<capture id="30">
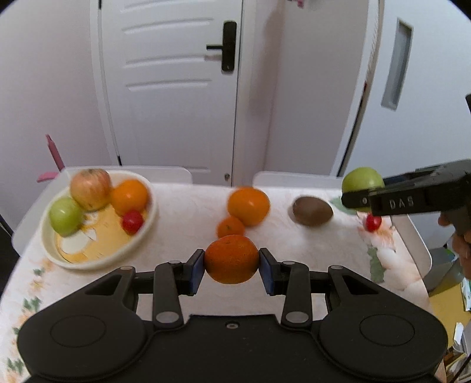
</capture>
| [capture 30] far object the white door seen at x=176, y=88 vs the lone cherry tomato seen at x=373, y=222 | The white door. |
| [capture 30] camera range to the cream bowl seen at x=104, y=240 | 10.6 in. |
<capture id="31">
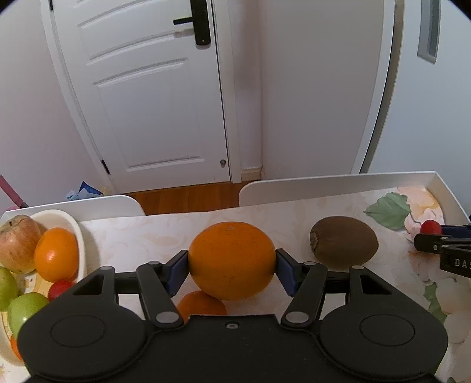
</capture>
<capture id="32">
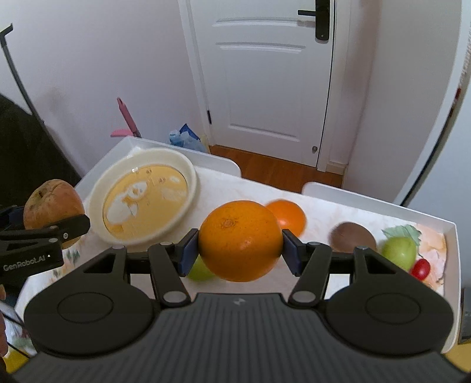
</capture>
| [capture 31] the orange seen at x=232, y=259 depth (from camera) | 4.9 in. |
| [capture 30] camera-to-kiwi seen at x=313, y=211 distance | 12.1 in. |
